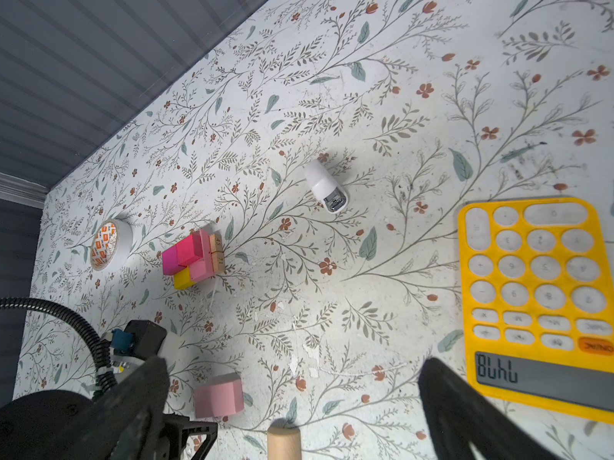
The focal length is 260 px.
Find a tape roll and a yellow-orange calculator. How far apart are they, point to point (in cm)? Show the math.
Tape roll: at (116, 253), depth ≈ 44.8 cm
Yellow-orange calculator: at (543, 332), depth ≈ 18.0 cm
Difference in the image plane ≈ 48.4 cm
Depth difference = 44.8 - 18.0 = 26.8 cm
Total distance = √(difference in the image plane² + depth difference²) = √(48.4² + 26.8²) = 55.3 cm
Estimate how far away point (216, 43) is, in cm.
51.7
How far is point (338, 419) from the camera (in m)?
0.242
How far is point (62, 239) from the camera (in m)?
0.607
